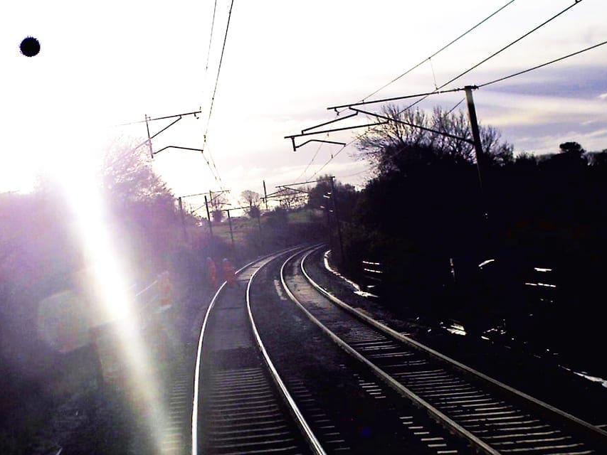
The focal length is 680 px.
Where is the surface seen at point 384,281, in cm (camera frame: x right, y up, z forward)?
(353, -237, 2967)

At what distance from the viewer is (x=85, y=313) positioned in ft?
69.3

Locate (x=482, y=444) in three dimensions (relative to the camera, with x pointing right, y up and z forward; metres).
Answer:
(2.04, -2.48, 7.79)

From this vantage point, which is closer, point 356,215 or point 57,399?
point 57,399

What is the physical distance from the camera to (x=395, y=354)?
14.8m

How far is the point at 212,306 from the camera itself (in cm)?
2967

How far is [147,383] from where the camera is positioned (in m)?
14.2

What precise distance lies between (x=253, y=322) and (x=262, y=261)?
44864 millimetres

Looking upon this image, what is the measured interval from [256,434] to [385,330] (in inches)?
335

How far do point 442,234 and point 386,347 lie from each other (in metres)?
20.9

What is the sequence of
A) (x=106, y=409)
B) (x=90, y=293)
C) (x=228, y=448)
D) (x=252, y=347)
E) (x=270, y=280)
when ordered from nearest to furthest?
(x=228, y=448) → (x=106, y=409) → (x=252, y=347) → (x=90, y=293) → (x=270, y=280)

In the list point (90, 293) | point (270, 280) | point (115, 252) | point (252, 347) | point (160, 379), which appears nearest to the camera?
point (160, 379)

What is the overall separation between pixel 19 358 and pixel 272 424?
703 cm

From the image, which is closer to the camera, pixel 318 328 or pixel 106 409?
pixel 106 409

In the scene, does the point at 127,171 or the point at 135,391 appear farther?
the point at 127,171

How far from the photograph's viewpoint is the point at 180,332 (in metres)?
22.2

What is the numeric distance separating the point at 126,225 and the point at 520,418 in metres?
31.3

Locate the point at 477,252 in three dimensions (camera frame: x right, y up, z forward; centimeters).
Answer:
(852, -120, 3340)

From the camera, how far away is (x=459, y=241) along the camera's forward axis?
35421mm

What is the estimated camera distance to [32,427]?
11363 millimetres

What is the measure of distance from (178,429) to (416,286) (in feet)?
60.0

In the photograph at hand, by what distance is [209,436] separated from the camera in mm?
9733

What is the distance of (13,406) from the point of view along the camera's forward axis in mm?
12672
